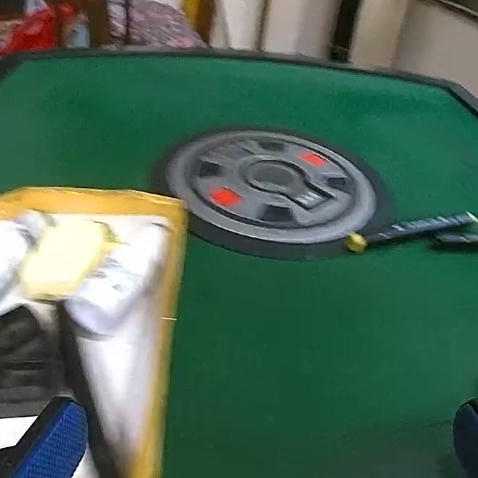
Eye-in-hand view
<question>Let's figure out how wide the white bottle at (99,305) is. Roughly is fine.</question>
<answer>I'd put it at 31 mm.</answer>
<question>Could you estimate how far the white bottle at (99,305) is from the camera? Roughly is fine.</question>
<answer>237 mm.</answer>
